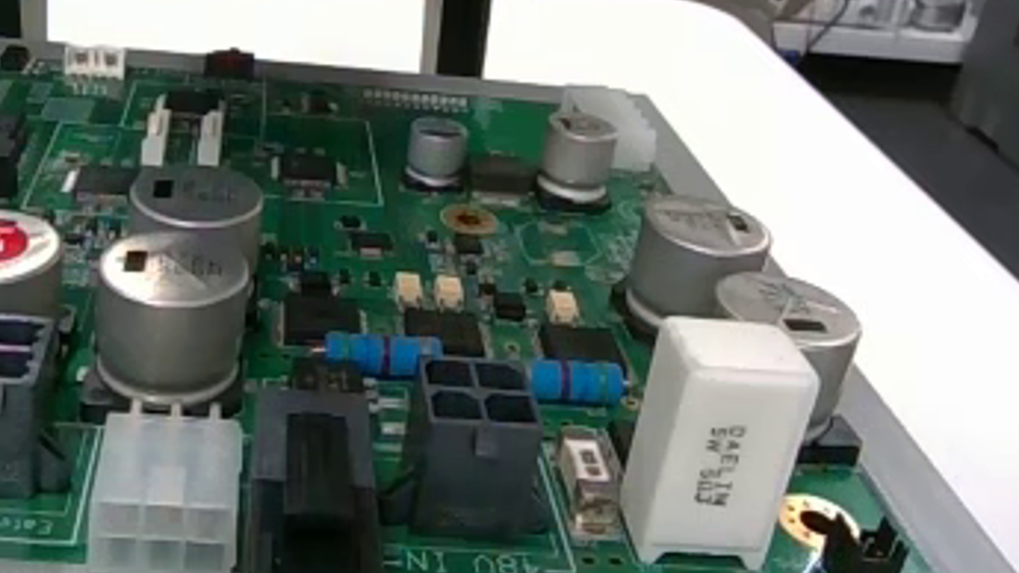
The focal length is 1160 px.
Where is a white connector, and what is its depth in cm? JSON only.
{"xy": [172, 494], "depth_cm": 11.3}
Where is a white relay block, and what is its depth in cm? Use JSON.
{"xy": [707, 432], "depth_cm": 11.5}
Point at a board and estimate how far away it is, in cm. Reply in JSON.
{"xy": [527, 220], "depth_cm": 18.9}
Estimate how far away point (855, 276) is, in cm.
49.6
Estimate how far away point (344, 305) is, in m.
0.158
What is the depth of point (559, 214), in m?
0.191
